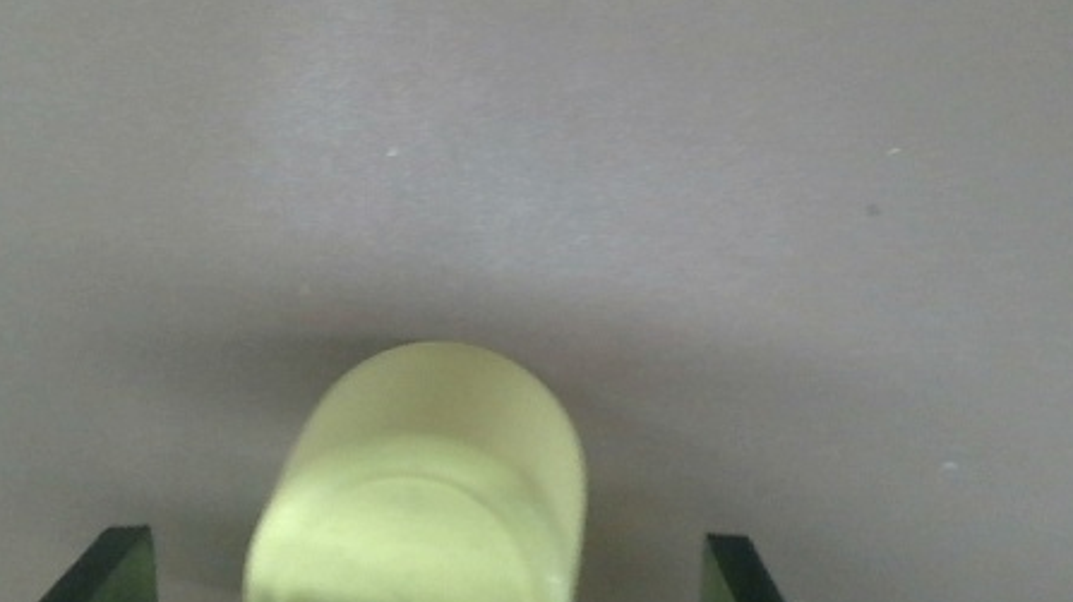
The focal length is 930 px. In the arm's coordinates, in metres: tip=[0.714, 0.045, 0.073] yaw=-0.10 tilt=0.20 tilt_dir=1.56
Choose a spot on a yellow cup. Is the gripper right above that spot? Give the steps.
Yellow cup: at (421, 528)
Spot straight below the gripper: (437, 557)
Offset right in the picture ~ -0.002 m
Offset up in the picture ~ 0.009 m
Picture right, in the arm's axes = (cos(yaw), sin(yaw)) = (cos(-0.10), sin(-0.10)) = (0.995, -0.100)
Picture up, in the arm's axes = (-sin(yaw), cos(yaw)) = (0.100, 0.995)
Move = offset right * picture right + offset up * picture up = -0.002 * (0.995, -0.100) + 0.009 * (0.100, 0.995) = (-0.001, 0.009) m
Goal = tip + move = (0.714, 0.045) + (-0.001, 0.009) = (0.713, 0.054) m
Length of the move = sqrt((-0.001)**2 + 0.009**2) = 0.009 m
Lined up (within 0.02 m)? 0.009 < 0.02, so yes
